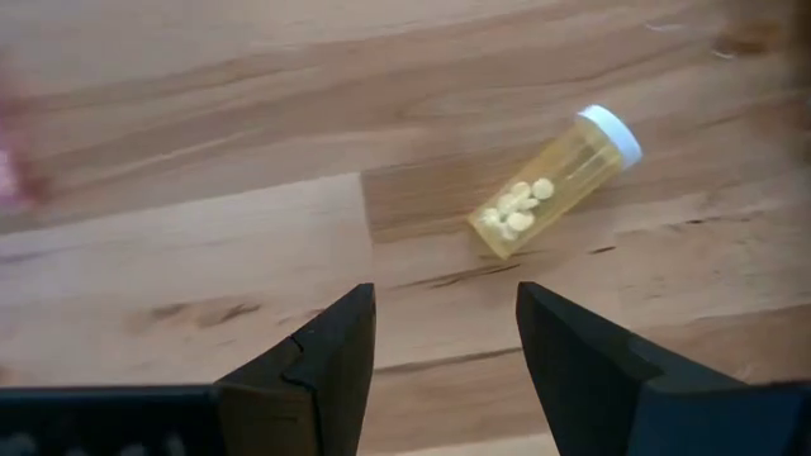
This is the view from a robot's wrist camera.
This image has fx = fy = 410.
Input: How wide is the yellow bottle, for grasping purposes?
Output: The width of the yellow bottle is 2.5 cm.
Input: i need the depth for the yellow bottle
Output: Relative to the camera, the yellow bottle sits at a depth of 16.8 cm.
Input: Tell me the actual length of the yellow bottle.
Output: The estimate for the length of the yellow bottle is 6.8 cm.
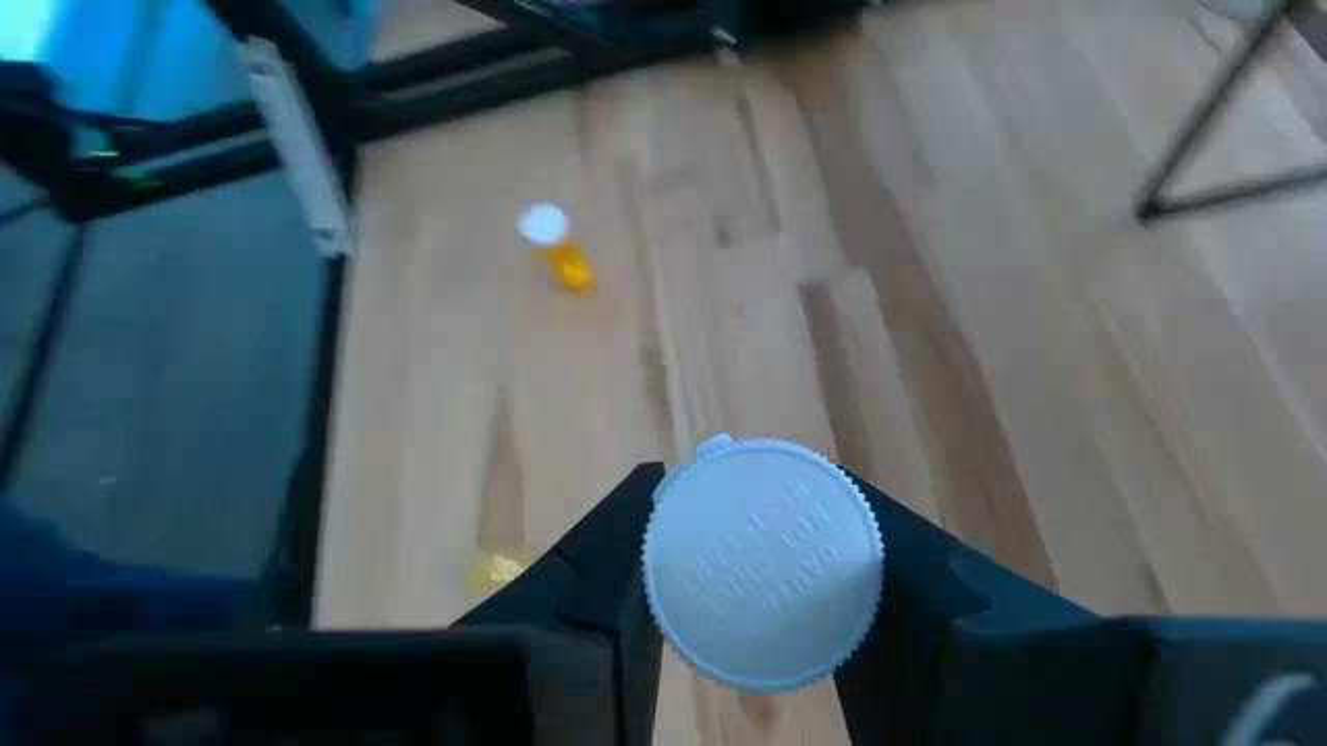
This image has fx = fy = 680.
Input: How wide is the white cap, for grasping purposes?
Output: The width of the white cap is 2.6 cm.
Input: i need the depth for the white cap
Output: Relative to the camera, the white cap sits at a depth of 7.1 cm.
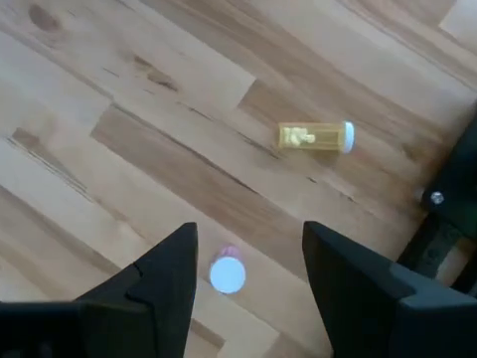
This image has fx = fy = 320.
Input: i need the depth for the pink bottle near x=227, y=273
Output: Relative to the camera, the pink bottle near x=227, y=273 sits at a depth of 24.2 cm.
